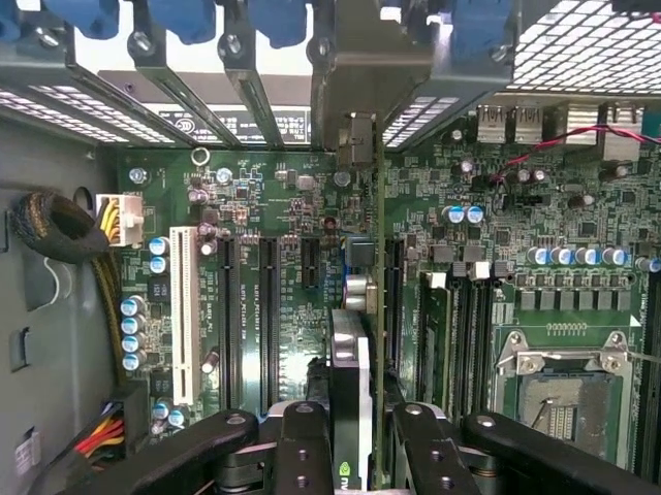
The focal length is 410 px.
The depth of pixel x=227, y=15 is 9 cm.
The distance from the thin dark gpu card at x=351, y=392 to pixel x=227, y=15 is 10 cm.
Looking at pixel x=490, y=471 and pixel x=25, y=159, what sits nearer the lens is pixel x=490, y=471.
